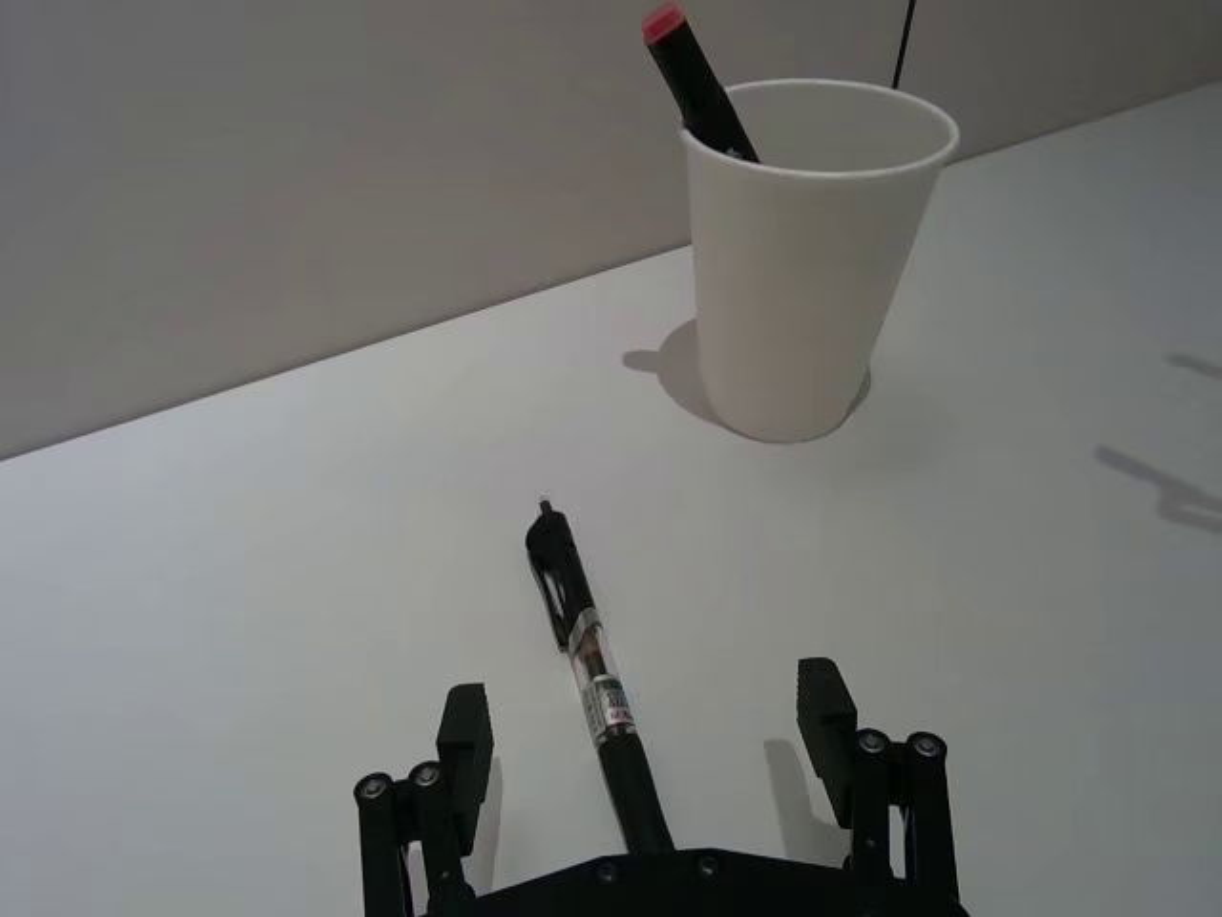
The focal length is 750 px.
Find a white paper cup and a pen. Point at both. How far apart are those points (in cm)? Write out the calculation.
White paper cup: pixel (804, 234), depth ≈ 22.8 cm
Pen: pixel (707, 109), depth ≈ 23.4 cm
Offset across the image ≈ 5.0 cm
Depth offset = 23.4 - 22.8 = 0.6 cm
Distance = √(offset across the image² + depth offset²) = √(5.0² + 0.6²) = 5.0 cm
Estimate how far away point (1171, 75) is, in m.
0.568
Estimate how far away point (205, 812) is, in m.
0.201
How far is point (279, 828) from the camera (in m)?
0.199
